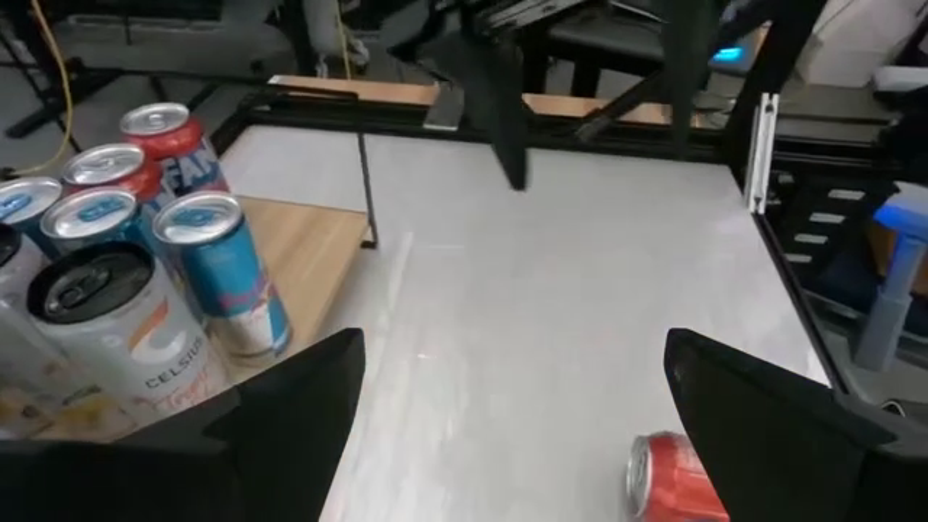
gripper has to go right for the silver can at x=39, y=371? Nope.
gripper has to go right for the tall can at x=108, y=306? Nope.
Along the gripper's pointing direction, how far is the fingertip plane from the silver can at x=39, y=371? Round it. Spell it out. Twelve centimetres.
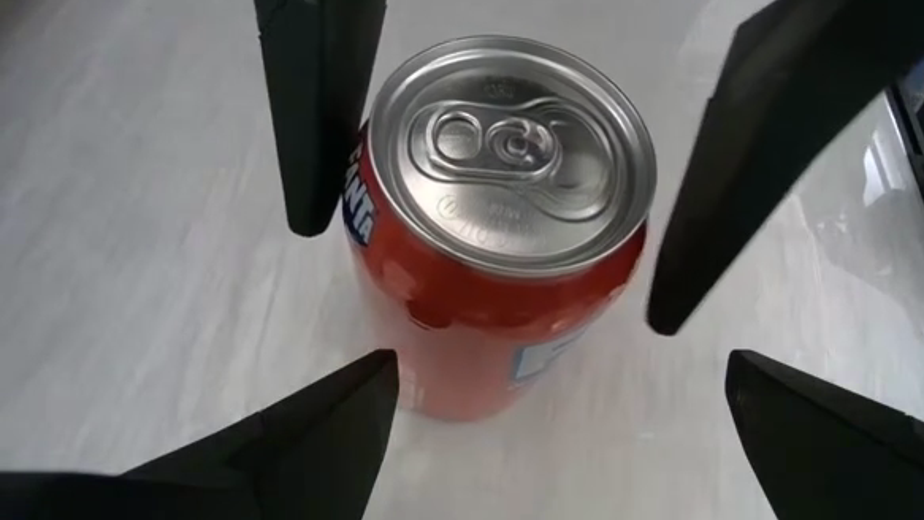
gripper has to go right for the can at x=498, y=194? Nope.
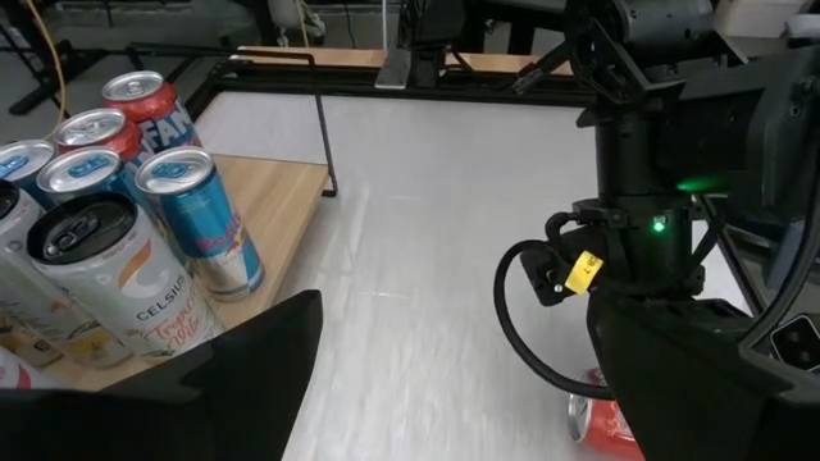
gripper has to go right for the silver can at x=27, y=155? Nope.
